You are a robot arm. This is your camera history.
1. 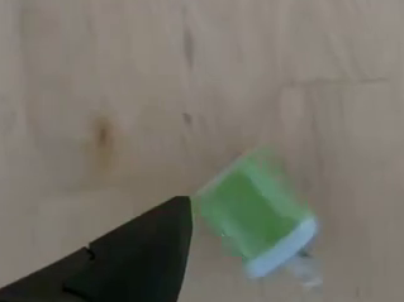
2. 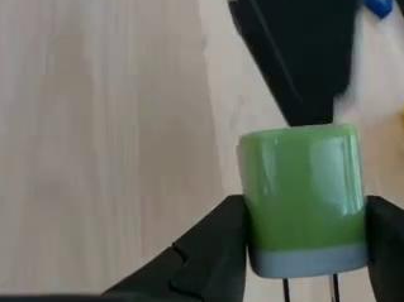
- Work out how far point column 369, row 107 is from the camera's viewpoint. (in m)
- About 0.343 m.
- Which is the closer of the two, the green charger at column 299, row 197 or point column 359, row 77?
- The green charger at column 299, row 197.
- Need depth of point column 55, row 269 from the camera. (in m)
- About 0.177 m.
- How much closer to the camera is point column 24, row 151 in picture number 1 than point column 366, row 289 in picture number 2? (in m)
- 0.082 m.
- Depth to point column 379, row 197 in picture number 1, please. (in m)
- About 0.162 m.
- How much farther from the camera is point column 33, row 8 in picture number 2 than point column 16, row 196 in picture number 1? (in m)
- 0.070 m.
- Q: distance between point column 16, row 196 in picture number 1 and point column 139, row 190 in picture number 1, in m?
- About 0.044 m.
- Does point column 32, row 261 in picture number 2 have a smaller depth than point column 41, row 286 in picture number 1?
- No.
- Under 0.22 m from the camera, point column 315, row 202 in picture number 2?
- Yes.
